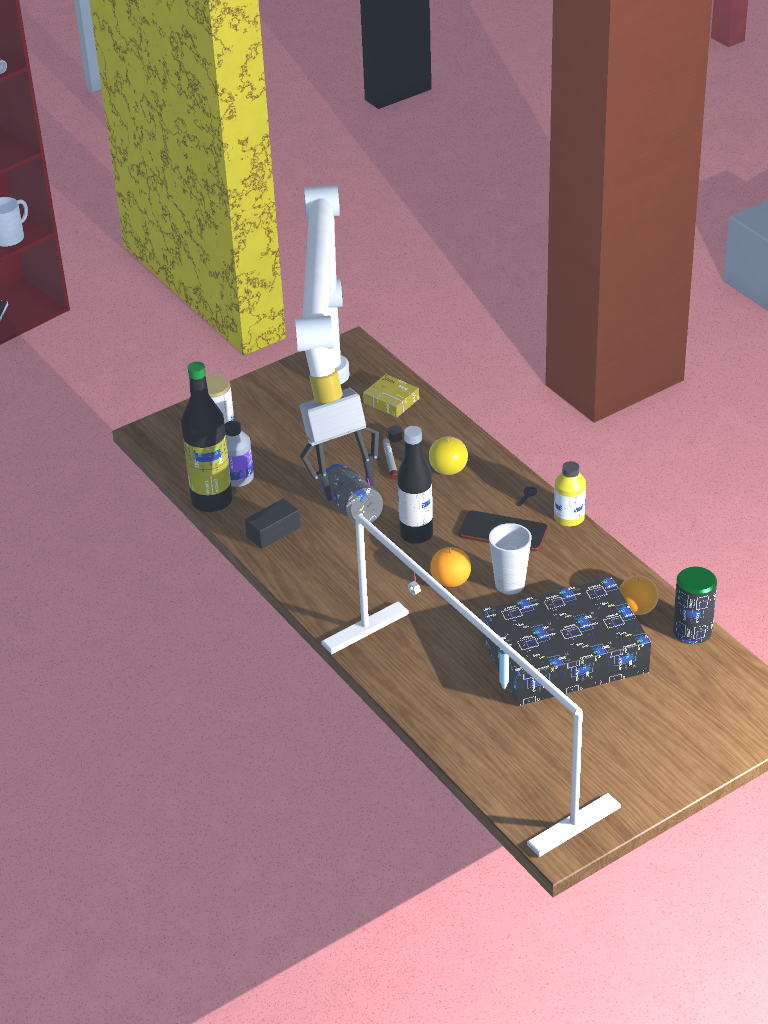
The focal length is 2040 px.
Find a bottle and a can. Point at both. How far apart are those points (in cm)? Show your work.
Bottle: at (569, 495), depth ≈ 360.8 cm
Can: at (694, 605), depth ≈ 335.4 cm
Difference in the image plane ≈ 25.8 cm
Depth difference = 360.8 - 335.4 = 25.4 cm
Distance = √(difference in the image plane² + depth difference²) = √(25.8² + 25.4²) = 36.2 cm
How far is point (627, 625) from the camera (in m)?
3.354
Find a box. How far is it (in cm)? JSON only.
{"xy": [569, 639], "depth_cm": 333.4}
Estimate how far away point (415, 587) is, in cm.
322.1
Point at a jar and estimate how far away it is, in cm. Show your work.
Position in the image: (353, 493)
Opposite edges: (338, 507), (364, 480)
Span in the image = √((364 - 338)² + (507 - 480)²) = 37 px
Actual span ≈ 6.5 cm
Distance from the camera = focal length · actual span / span in the image = 2040 · 6.5 / 37 = 358.4 cm
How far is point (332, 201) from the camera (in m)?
3.626
